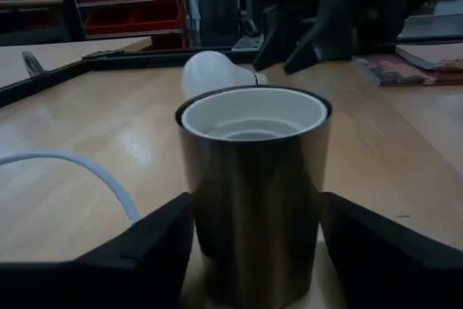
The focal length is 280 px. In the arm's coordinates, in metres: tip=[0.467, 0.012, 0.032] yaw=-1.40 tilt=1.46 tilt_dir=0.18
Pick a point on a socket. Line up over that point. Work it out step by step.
Socket: pixel (255, 184)
Going straight down, the gripper lands at: (259, 204)
Offset right in the picture ≈ -0.003 m
Offset up in the picture ≈ -0.025 m, after correcting for the viewing angle (in raw pixels, the point is above the landing spot)
Picture right, in the arm's axes = (cos(yaw), sin(yaw)) = (cos(-1.40), sin(-1.40)) = (0.170, -0.985)
Picture up, in the arm's axes = (-sin(yaw), cos(yaw)) = (0.985, 0.170)
Move = offset right * picture right + offset up * picture up = -0.003 * (0.170, -0.985) + (-0.025) * (0.985, 0.170) = (-0.025, -0.001) m
New position = tip + move = (0.467, 0.012) + (-0.025, -0.001) = (0.442, 0.011) m
Length of the move = sqrt((-0.025)^2 + (-0.001)^2) = 0.025 m
Lined up already (within 0.02 m)? 0.025 >= 0.02, so no
